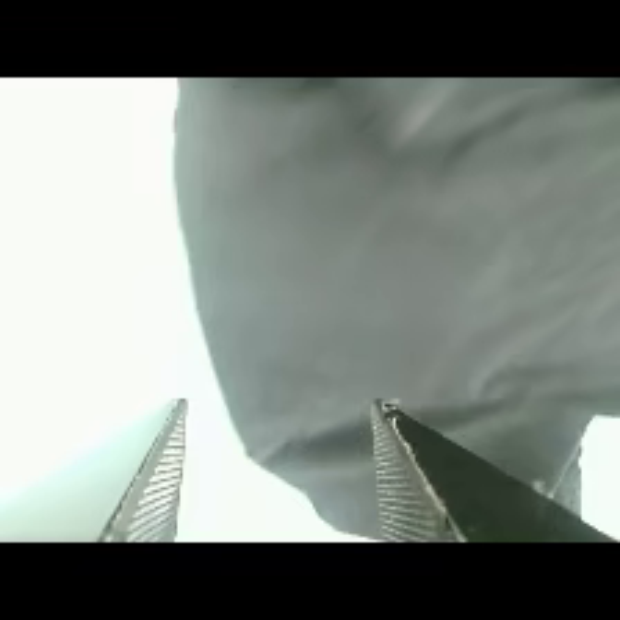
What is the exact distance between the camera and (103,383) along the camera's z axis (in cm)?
27.1

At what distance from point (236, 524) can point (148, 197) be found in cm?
19.3

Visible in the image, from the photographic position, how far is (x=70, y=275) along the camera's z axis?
0.24m

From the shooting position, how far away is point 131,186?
228 mm

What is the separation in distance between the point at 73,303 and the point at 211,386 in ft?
0.24

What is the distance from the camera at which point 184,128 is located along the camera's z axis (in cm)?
22.2

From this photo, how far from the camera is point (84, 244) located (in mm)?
235

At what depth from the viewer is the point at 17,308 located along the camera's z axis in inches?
9.40

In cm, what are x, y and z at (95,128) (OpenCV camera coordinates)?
(-6.2, -6.2, 21.3)

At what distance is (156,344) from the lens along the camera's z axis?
269 mm

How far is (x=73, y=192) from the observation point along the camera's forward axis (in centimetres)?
22.2

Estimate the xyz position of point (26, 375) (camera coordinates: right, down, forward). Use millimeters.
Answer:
(-101, 21, 256)

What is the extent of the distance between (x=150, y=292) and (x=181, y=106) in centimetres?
7.2

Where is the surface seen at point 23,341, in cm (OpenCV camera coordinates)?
(-9.9, 0.8, 24.7)

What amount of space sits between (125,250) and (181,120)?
0.170 ft

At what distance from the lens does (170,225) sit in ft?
0.79

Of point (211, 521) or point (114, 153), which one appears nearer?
point (114, 153)

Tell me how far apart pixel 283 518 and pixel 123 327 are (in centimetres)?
15.8

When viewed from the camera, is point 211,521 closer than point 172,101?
No

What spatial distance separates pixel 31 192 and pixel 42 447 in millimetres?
114

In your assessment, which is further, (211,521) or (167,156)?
(211,521)
